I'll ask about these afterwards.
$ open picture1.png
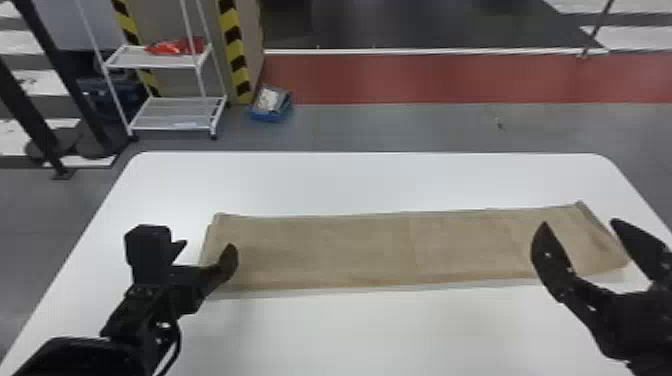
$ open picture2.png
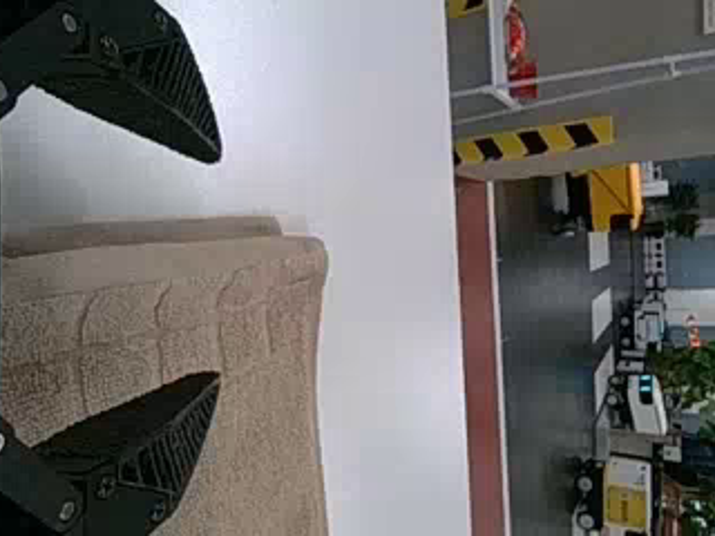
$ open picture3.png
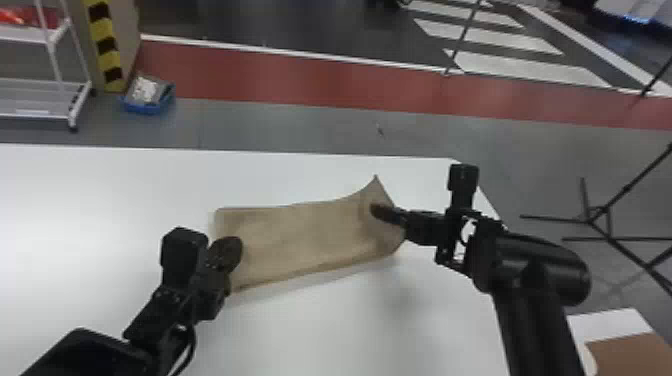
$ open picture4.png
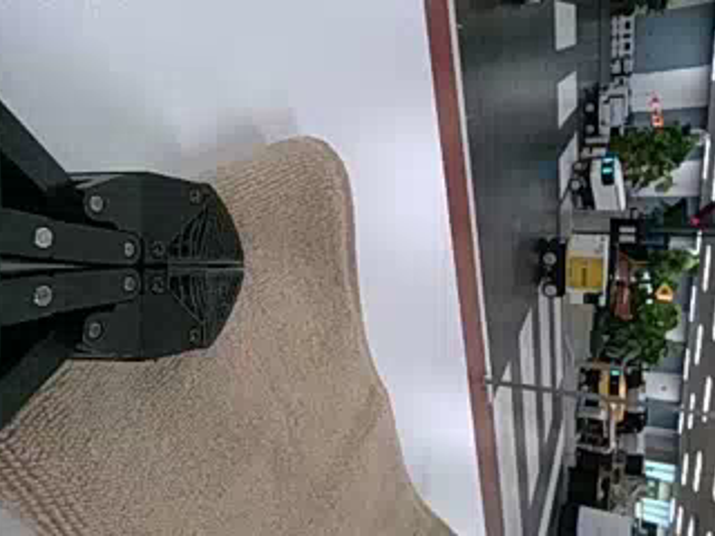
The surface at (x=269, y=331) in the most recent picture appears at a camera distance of 0.8 feet.
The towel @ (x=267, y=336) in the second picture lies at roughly 0.8 feet from the camera.
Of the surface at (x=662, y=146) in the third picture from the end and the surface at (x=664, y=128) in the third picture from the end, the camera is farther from the surface at (x=662, y=146) in the third picture from the end.
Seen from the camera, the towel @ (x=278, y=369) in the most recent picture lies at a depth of 0.8 feet.
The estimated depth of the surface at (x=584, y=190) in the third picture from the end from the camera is 13.8 feet.
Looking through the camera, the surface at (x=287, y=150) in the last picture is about 0.8 feet away.
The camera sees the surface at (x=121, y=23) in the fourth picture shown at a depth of 0.6 feet.
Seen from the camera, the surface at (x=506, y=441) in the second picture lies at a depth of 10.2 feet.
